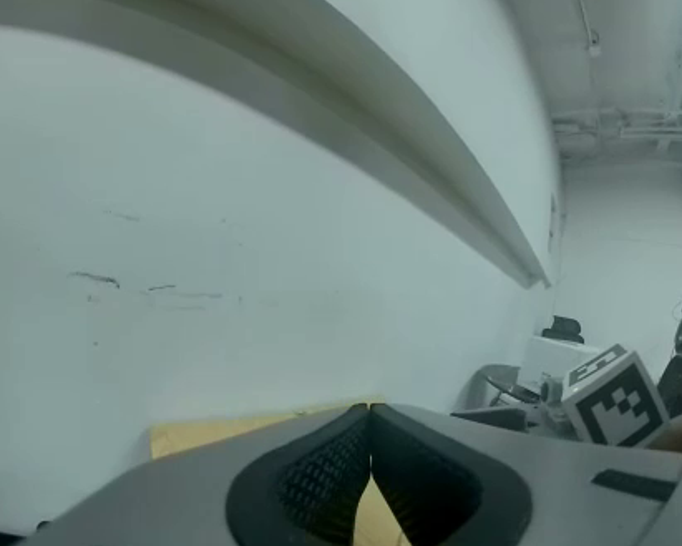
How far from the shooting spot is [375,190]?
617 mm

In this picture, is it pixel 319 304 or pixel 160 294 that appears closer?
pixel 160 294

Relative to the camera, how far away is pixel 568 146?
1950mm

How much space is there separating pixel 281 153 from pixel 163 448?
54.9 centimetres

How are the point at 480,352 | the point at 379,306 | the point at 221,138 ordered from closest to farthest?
the point at 221,138 → the point at 379,306 → the point at 480,352

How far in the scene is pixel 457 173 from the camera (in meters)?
0.747

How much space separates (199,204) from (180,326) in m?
0.201

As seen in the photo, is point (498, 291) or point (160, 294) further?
point (498, 291)

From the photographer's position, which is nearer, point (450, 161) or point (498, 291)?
point (450, 161)

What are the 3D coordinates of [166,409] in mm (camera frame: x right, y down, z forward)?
(-312, 234, 363)

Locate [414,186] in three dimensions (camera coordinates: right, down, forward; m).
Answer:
(0.214, -0.260, 0.710)

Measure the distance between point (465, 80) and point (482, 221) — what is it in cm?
65.6

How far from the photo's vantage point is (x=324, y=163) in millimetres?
514

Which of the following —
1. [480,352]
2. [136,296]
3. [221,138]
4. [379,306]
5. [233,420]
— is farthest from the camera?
[480,352]

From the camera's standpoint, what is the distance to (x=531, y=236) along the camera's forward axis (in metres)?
1.189

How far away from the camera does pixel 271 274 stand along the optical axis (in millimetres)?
472

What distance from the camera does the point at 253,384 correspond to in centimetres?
46.6

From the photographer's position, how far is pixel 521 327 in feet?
6.275

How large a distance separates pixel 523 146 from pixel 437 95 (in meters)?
0.895

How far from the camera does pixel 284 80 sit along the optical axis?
430 millimetres

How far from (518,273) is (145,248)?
2.031 meters

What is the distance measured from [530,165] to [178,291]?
160.7 centimetres

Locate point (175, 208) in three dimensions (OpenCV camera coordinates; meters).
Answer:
(-0.261, -0.103, 0.356)
